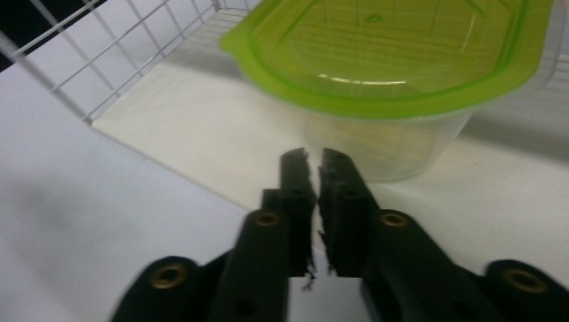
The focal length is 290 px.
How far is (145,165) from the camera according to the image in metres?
0.191

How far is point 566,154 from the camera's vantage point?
0.124m

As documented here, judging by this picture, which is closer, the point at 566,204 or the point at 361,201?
the point at 361,201

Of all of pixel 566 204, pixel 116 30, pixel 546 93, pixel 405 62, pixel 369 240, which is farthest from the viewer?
pixel 116 30

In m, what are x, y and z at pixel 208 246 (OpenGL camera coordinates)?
(-0.038, -0.043, -0.149)

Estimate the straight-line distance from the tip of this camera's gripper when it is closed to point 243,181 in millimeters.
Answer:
49

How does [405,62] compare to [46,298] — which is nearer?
[46,298]

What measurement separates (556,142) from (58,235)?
10.35 inches

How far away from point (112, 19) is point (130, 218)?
0.289m

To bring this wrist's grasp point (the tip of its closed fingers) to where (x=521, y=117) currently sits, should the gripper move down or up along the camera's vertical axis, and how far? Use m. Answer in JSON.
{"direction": "up", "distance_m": 0.030}

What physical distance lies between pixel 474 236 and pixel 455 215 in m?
0.010

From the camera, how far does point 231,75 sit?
20.5 centimetres

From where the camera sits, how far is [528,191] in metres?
0.119

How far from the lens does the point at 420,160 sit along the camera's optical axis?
5.38 inches

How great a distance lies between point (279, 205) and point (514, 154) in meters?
0.117

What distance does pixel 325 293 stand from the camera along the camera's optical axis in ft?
0.411

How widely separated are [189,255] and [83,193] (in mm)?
94

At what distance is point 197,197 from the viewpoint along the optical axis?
168 millimetres

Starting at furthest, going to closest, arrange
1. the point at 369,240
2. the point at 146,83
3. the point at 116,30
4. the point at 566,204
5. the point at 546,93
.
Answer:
the point at 116,30, the point at 146,83, the point at 546,93, the point at 566,204, the point at 369,240

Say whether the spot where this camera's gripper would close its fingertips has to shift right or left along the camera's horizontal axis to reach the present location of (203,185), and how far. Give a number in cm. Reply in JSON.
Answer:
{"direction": "left", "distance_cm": 5.2}

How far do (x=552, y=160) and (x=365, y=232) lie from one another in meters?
0.108

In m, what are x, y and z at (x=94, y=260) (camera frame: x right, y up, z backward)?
(-0.102, -0.054, -0.157)

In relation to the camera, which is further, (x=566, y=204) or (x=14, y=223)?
(x=14, y=223)

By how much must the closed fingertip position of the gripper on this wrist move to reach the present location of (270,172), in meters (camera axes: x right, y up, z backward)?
(-0.016, 0.003, -0.038)

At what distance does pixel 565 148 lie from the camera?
0.413 feet

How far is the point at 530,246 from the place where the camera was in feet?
0.352

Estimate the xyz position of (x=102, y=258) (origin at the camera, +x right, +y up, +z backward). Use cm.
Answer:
(-9.8, -5.2, -15.6)
